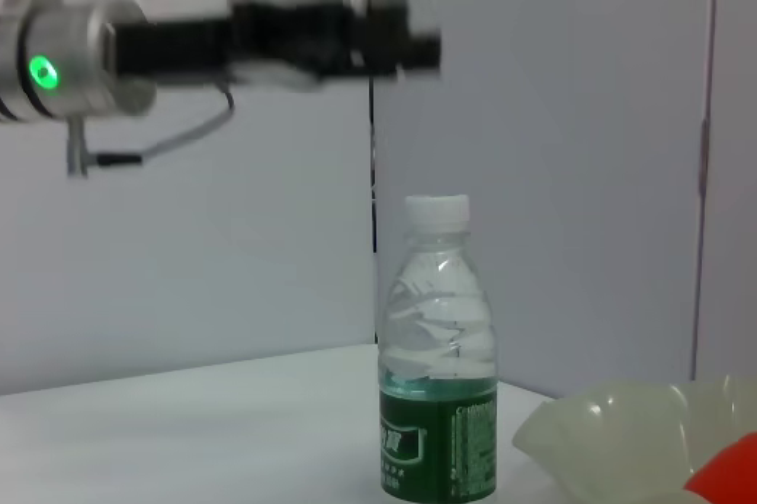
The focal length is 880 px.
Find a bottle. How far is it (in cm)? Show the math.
Location: (436, 330)
Endpoints: (379, 374), (496, 374)
Size in the image = 496 − 379 = 117 px
Physical size ≈ 5.6 cm
Distance = focal length × physical size ÷ size in the image = 880 × 5.6 ÷ 117 = 42.1 cm
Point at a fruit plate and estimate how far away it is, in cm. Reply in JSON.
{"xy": [624, 446], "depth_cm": 50.8}
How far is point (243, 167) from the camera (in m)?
0.859
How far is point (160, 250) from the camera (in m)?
0.842
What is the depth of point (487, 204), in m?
0.757
